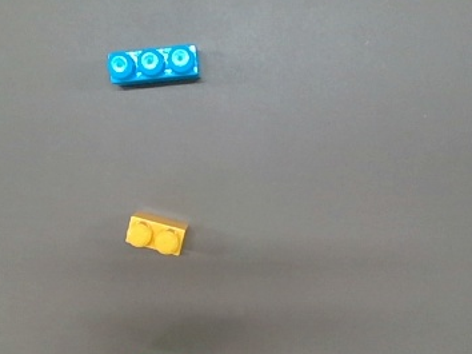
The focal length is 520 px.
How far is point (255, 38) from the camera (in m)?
0.57
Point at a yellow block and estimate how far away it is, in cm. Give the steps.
Pixel: (155, 233)
Edges: (129, 227), (183, 240)
Span in the image = sqrt((183 - 129)^2 + (240 - 227)^2) = 56 px
True span: about 6.1 cm
Depth = focal length * true span / span in the image = 520 * 6.1 / 56 = 56.6 cm
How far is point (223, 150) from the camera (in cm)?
59.4
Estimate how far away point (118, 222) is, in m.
0.61
